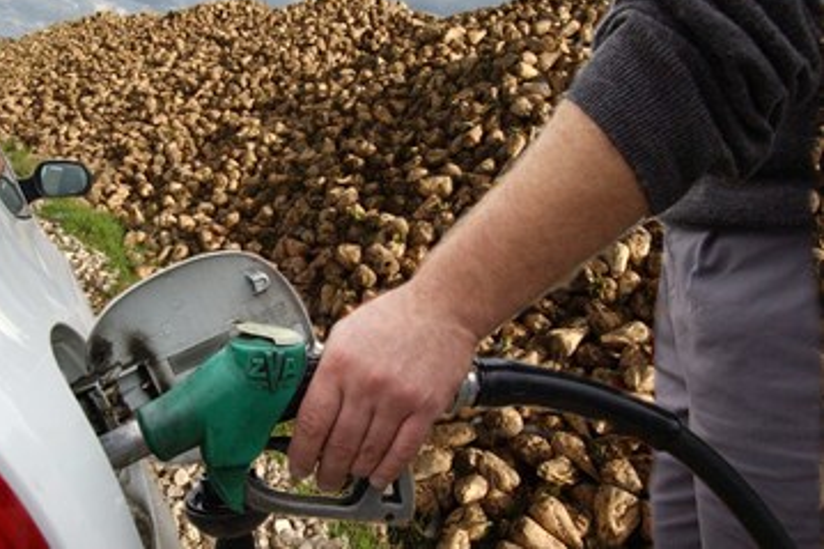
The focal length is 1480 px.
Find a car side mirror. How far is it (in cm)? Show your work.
Position in the image: (56, 180)
Edge pixels: (21, 187), (90, 173)
Size in the image = sqrt((90 - 21)**2 + (187 - 173)**2) = 70 px
Actual size ~ 21.0 cm
Depth = focal length * actual size / size in the image = 1480 * 21.0 / 70 = 444.0 cm
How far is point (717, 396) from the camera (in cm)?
381.4
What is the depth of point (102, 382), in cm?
322.3
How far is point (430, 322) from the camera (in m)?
2.803
